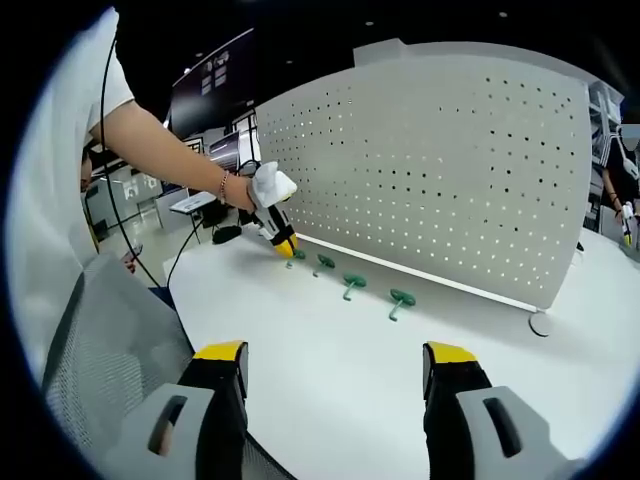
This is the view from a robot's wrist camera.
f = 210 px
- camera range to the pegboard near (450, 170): 25.5 cm
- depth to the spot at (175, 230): 308.1 cm
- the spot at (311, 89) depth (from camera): 34.3 cm
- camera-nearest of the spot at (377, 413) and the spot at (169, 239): the spot at (377, 413)
